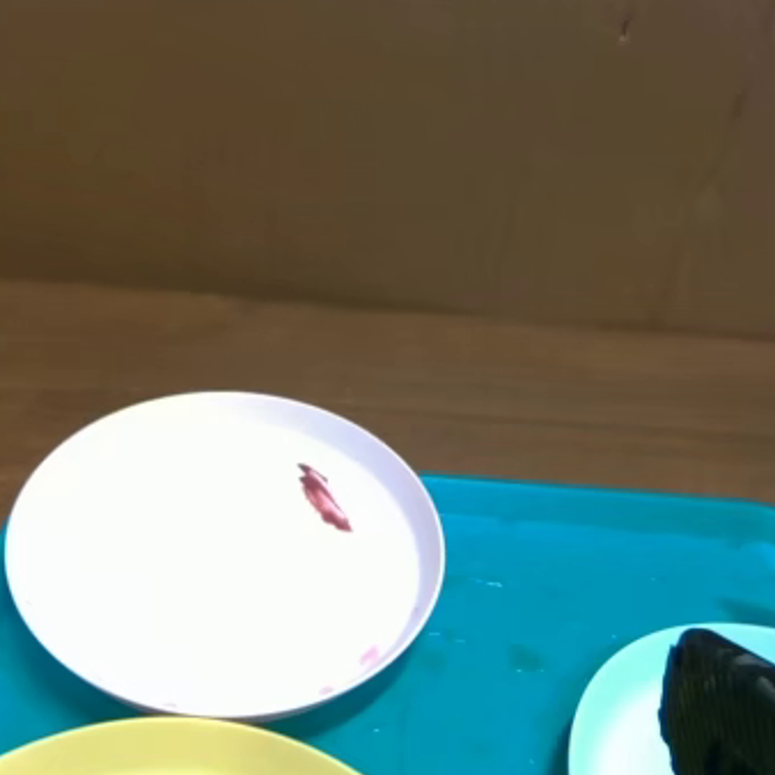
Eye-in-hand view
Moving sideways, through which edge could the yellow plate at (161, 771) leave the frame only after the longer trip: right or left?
right
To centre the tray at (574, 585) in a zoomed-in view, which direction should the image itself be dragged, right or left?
left
